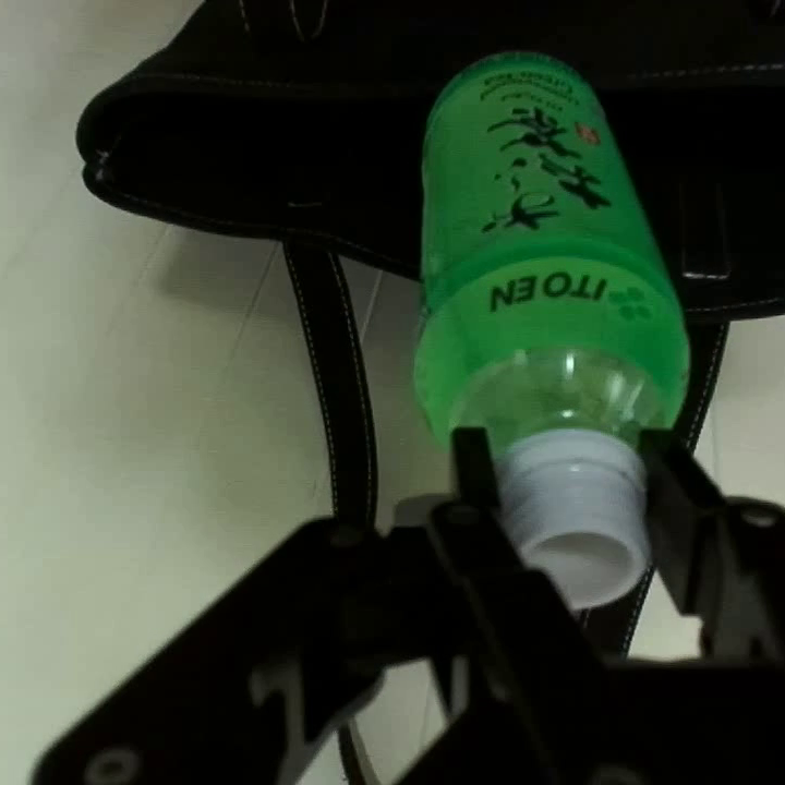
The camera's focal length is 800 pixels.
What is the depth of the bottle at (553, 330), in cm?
17.9
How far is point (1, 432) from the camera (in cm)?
50.9
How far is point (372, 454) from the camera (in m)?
0.513
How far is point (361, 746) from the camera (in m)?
0.456
